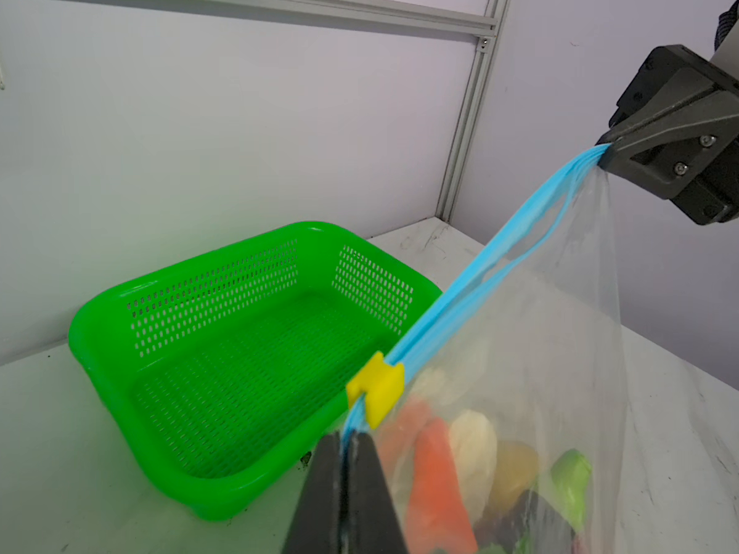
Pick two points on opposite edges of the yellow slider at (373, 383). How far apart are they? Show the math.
Actual size ≈ 1.2 cm
Endpoints: (359, 370), (395, 403)
Apparent size = sqrt((395 - 359)^2 + (403 - 370)^2) = 49 px
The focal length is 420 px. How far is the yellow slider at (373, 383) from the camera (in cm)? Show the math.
Depth = focal length * actual size / apparent size = 420 * 1.2 / 49 = 10.3 cm
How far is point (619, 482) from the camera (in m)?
0.445
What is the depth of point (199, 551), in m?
0.343
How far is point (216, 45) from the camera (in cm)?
50.4
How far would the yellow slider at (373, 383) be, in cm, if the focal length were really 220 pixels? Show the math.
Depth = focal length * actual size / apparent size = 220 * 1.2 / 49 = 5.4 cm
